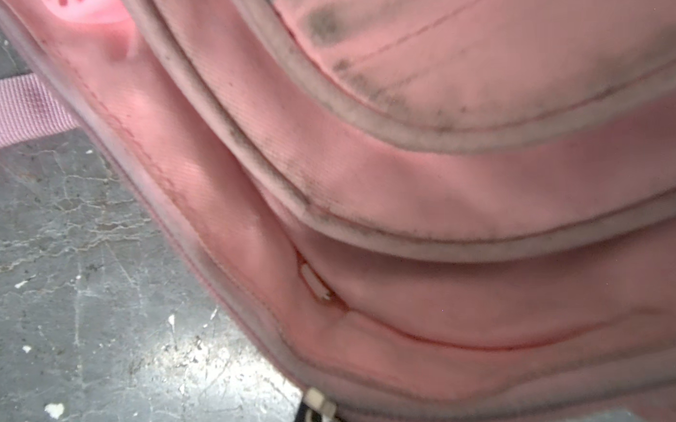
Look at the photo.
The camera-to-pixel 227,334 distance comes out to 13.0 centimeters.
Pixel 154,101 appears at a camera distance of 10.1 centimeters.
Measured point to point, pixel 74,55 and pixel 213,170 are 6.1 centimeters apart.
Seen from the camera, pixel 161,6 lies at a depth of 9.3 centimeters.
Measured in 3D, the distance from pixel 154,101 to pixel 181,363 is 9.6 centimeters.
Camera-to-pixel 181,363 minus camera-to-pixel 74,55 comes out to 2.5 centimeters.
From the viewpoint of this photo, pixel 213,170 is 9.9 centimeters away.
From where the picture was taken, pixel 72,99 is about 10.5 centimeters away.
